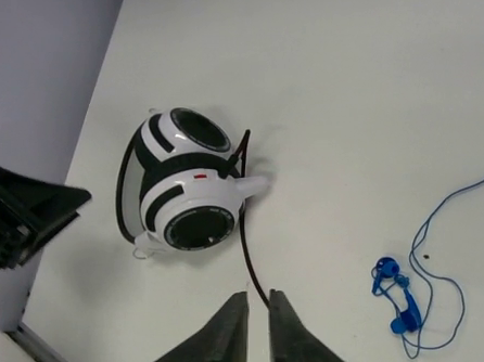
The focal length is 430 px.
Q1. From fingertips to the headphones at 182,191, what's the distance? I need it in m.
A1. ~0.237 m.

